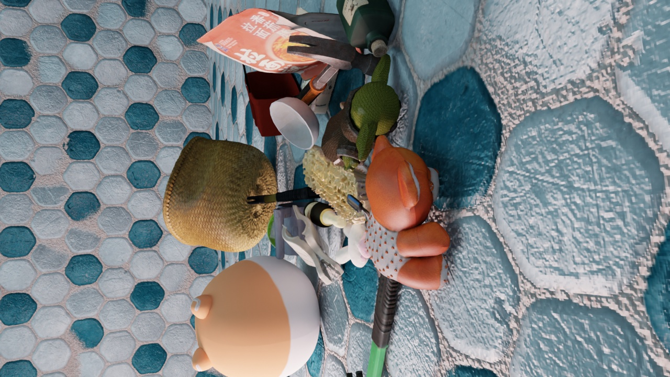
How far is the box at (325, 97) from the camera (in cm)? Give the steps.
Opposite edges: (295, 12), (329, 102)
Actual span across the line of sight ≈ 19.2 cm
Span in the image = √((329 - 295)² + (102 - 12)²) = 96 px
Focal length ≈ 480 px
Distance from the camera = focal length · actual span / span in the image = 480 · 19.2 / 96 = 96.0 cm
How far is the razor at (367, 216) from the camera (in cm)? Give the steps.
Opposite edges: (349, 194), (365, 258)
Actual span across the line of sight ≈ 9.6 cm
Span in the image = √((365 - 349)² + (258 - 194)²) = 66 px
Distance from the camera = focal length · actual span / span in the image = 480 · 9.6 / 66 = 69.8 cm
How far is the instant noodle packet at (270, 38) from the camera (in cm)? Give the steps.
Opposite edges: (221, 22), (327, 62)
Actual span across the line of sight ≈ 18.2 cm
Span in the image = √((327 - 221)² + (62 - 22)²) = 113 px
Distance from the camera = focal length · actual span / span in the image = 480 · 18.2 / 113 = 77.3 cm
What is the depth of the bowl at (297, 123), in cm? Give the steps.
Opposite edges: (272, 102), (314, 144)
Actual span across the line of sight ≈ 10.8 cm
Span in the image = √((314 - 272)² + (144 - 102)²) = 59 px
Distance from the camera = focal length · actual span / span in the image = 480 · 10.8 / 59 = 87.9 cm
